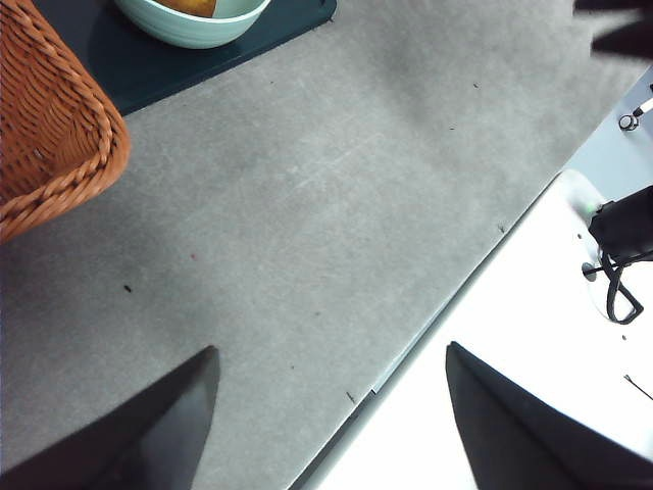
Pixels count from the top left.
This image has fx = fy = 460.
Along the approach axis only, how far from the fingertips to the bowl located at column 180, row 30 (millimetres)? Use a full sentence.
Ignoring sideways offset, the bowl located at column 180, row 30 is ahead of the fingertips along the approach axis by 240mm.
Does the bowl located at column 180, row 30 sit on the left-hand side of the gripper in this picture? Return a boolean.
true
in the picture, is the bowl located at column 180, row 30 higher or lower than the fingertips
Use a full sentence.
The bowl located at column 180, row 30 is higher in the picture.
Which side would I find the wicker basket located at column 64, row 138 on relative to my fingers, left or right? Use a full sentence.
Aligning the TCP with the wicker basket located at column 64, row 138 requires a shift to the left.
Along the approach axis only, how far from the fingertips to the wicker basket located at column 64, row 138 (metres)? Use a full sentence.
The axial distance from the jaws to the wicker basket located at column 64, row 138 is 0.155m.
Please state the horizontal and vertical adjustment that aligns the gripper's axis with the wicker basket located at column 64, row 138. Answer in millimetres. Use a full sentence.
The in-plane displacement from the gripper axis to the wicker basket located at column 64, row 138 amounts to 149mm left and 37mm up.
